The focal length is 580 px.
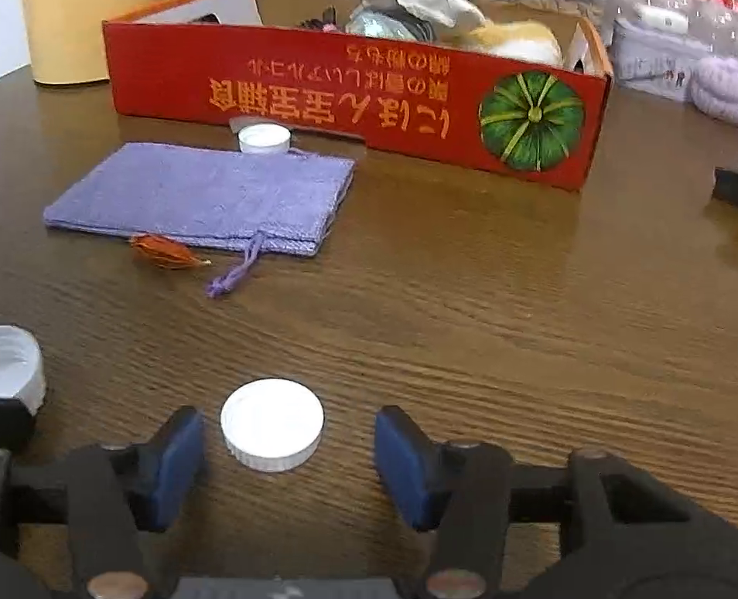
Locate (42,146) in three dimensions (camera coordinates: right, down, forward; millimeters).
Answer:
(-214, -102, 328)

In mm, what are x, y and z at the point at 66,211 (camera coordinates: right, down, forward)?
(-150, -44, 257)

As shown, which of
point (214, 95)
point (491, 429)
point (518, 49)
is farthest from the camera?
point (518, 49)

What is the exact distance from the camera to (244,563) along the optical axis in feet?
0.45

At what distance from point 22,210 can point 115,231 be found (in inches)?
2.81

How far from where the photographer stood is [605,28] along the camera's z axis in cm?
52.4

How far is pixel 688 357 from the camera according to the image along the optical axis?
210 millimetres

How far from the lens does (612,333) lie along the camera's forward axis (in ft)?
0.72

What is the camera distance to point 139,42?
32.4cm

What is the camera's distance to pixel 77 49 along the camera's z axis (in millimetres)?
405

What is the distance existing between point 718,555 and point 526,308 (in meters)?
0.17

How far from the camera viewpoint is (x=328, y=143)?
13.33 inches

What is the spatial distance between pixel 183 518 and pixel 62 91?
42.1 centimetres

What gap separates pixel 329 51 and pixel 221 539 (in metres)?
0.26

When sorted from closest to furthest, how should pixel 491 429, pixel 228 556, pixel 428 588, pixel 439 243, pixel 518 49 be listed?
pixel 428 588 < pixel 228 556 < pixel 491 429 < pixel 439 243 < pixel 518 49

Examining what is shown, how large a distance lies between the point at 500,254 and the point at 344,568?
16.2 centimetres

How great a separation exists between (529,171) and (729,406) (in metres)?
0.17

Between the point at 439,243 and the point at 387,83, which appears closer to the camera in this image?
the point at 439,243

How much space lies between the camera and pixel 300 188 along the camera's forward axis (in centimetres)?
27.7

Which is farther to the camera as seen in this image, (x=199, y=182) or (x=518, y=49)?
(x=518, y=49)

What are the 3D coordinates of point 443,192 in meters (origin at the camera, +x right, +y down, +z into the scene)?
(0.040, -0.056, 0.300)

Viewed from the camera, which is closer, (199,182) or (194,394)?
(194,394)

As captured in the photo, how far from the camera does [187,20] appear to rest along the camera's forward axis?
410 mm
